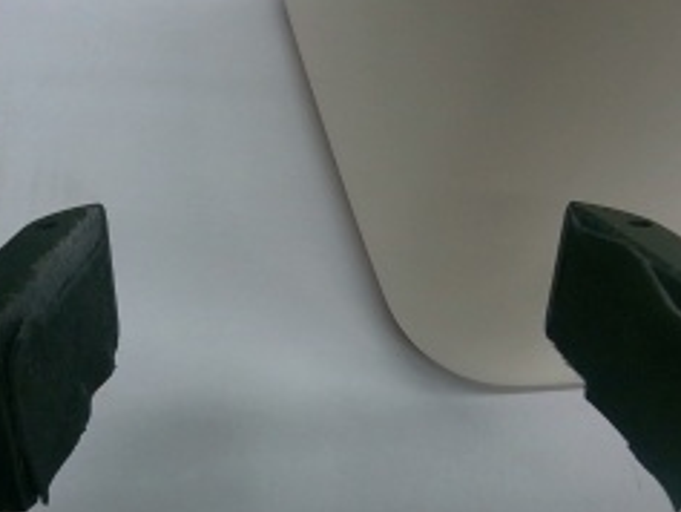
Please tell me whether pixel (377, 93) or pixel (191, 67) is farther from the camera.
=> Pixel (191, 67)
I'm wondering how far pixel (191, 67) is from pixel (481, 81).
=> About 16.1 cm
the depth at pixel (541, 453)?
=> About 17.2 cm
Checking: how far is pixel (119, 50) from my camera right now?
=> About 24.9 cm
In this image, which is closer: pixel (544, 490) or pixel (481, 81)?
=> Pixel (481, 81)
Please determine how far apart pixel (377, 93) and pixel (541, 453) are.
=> About 10.9 cm
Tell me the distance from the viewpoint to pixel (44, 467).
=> About 7.3 cm
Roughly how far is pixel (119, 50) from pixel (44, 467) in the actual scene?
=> About 21.4 cm
